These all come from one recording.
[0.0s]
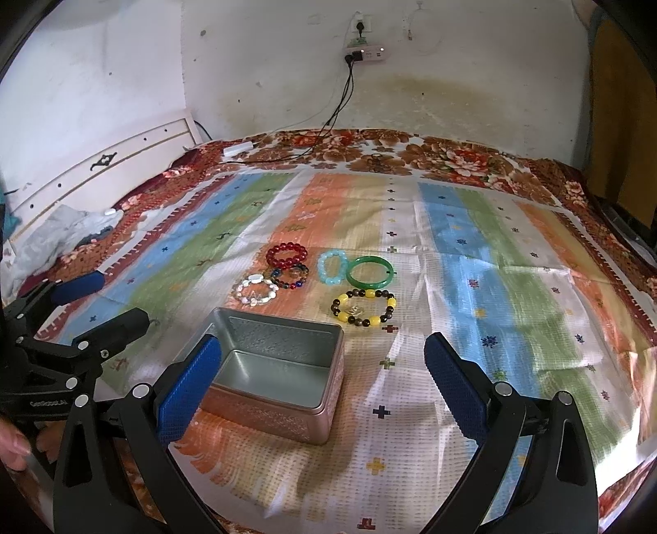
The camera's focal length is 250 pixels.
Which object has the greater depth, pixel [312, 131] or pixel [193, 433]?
Pixel [312, 131].
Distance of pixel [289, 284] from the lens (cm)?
37.9 centimetres.
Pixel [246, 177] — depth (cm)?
79.1 centimetres.
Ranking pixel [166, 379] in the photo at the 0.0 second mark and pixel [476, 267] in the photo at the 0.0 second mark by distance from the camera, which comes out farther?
Pixel [476, 267] in the photo at the 0.0 second mark.
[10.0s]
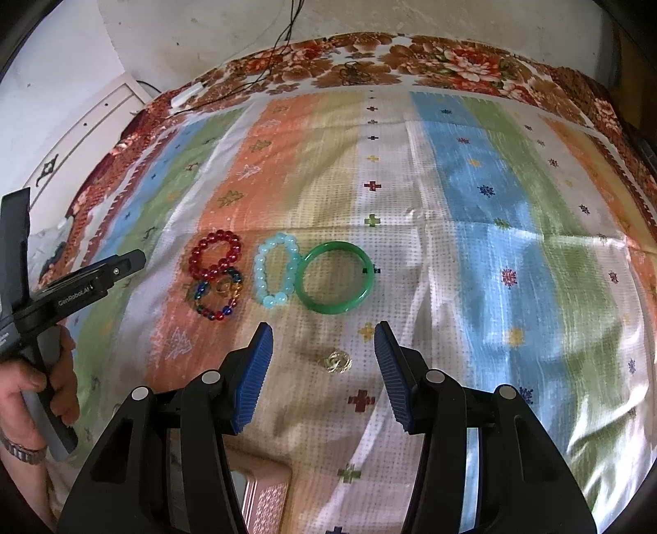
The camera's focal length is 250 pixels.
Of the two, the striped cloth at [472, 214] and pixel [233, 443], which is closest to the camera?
Pixel [233, 443].
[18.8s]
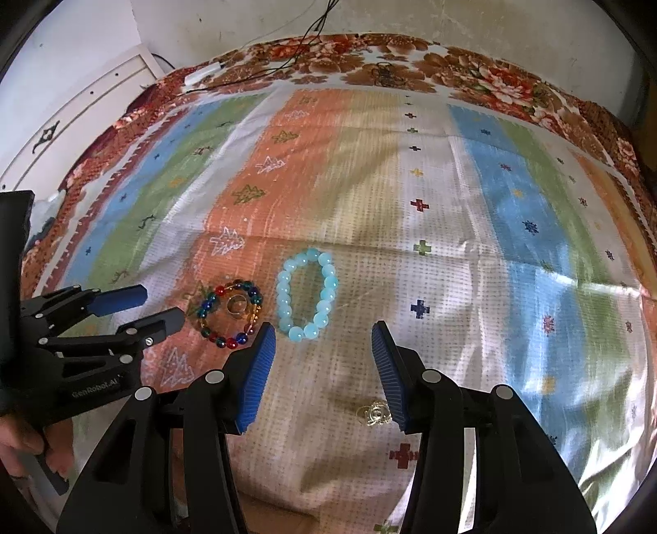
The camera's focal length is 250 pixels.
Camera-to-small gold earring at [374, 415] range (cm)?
15.3 centimetres.
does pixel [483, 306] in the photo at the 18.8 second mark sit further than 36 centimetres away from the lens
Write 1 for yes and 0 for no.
0
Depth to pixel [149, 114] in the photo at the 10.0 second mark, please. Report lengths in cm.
68.2 centimetres.
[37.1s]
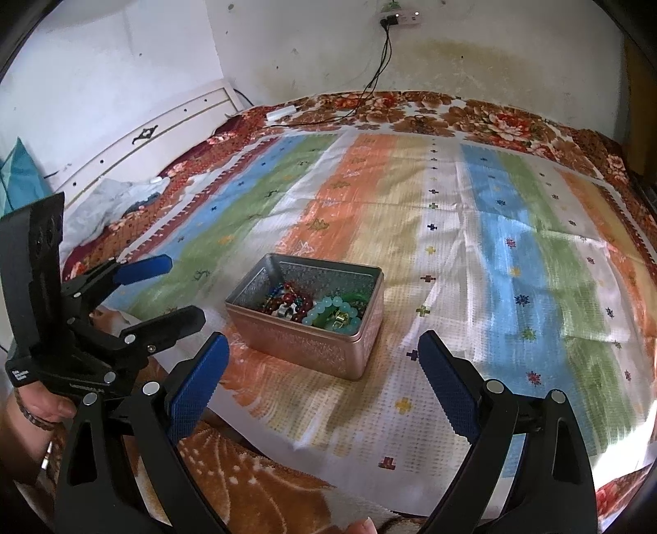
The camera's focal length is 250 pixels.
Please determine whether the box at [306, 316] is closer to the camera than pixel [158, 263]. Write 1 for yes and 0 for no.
0
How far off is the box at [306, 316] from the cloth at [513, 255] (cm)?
32.5 centimetres.
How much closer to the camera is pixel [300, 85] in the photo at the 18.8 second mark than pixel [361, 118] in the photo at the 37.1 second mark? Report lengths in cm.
36.9 centimetres.
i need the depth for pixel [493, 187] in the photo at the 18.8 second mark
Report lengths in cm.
25.6 centimetres.
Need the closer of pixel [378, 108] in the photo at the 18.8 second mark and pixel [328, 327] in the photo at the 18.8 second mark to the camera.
Pixel [328, 327] in the photo at the 18.8 second mark.
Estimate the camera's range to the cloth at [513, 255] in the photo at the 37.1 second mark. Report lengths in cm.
31.6 centimetres.
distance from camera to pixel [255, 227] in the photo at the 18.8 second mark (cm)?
25.1 centimetres.
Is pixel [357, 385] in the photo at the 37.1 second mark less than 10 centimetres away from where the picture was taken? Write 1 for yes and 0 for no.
0
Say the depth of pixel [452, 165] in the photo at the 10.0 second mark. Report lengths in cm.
28.5 centimetres.
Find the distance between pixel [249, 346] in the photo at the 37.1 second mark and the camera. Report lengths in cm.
27.0 centimetres.
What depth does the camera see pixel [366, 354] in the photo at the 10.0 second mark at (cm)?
19.3 centimetres.
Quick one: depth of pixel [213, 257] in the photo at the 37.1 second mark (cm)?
39.8 centimetres.
